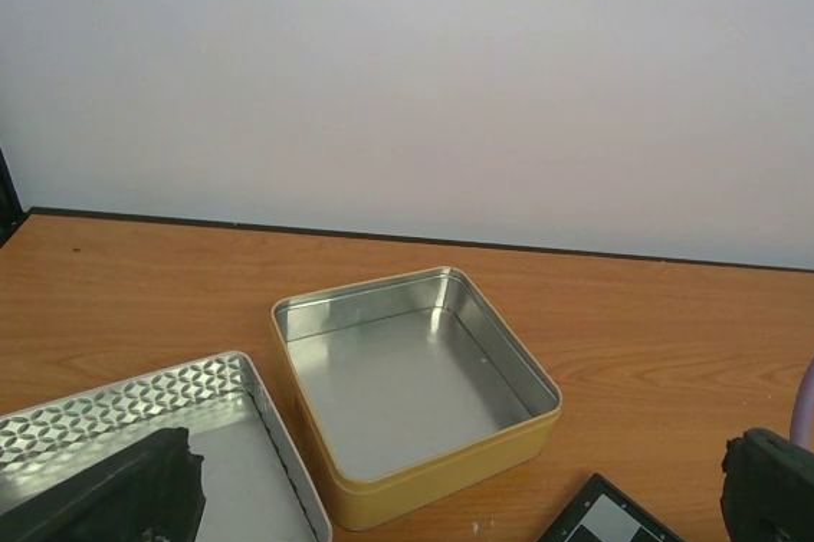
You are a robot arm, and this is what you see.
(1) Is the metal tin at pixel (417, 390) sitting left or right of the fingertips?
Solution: left
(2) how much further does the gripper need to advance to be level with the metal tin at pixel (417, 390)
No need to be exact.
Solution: 13in
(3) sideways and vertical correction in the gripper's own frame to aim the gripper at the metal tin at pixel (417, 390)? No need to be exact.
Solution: left 1in, down 9in
